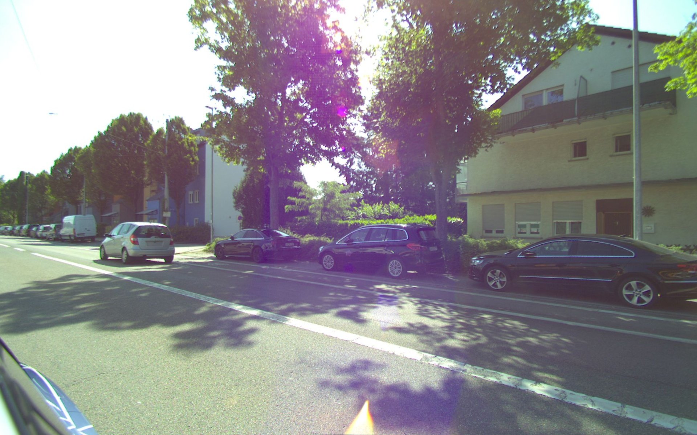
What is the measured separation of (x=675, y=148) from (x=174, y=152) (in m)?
32.6

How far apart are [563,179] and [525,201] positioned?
1936 millimetres

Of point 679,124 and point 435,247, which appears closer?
point 435,247

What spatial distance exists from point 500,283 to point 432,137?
18.1ft

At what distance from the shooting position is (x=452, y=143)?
12.4m

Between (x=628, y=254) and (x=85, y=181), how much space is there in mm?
54971

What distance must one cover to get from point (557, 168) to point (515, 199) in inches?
95.7

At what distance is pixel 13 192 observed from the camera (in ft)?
231

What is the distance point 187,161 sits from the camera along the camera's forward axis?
3137 centimetres

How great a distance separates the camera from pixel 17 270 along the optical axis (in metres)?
12.0

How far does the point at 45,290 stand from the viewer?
8.00 metres

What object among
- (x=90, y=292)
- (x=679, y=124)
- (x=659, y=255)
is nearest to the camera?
(x=659, y=255)

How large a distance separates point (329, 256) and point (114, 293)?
662cm

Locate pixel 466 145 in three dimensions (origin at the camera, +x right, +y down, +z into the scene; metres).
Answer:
(4.56, -2.53, 13.36)

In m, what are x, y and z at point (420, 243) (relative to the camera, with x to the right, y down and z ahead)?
(2.21, 0.75, 10.37)

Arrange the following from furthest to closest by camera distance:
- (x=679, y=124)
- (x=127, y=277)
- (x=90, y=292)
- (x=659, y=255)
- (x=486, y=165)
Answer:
(x=486, y=165) > (x=679, y=124) > (x=127, y=277) > (x=90, y=292) > (x=659, y=255)

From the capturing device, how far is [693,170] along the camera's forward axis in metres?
13.7

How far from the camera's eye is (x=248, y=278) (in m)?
10.4

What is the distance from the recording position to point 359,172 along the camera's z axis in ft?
127

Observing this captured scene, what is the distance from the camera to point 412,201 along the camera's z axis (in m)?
34.0

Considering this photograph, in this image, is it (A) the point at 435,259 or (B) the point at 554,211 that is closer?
(A) the point at 435,259

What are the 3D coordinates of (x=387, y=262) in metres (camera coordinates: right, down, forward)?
(1.34, 1.37, 11.05)

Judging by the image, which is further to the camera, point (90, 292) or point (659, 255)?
point (90, 292)
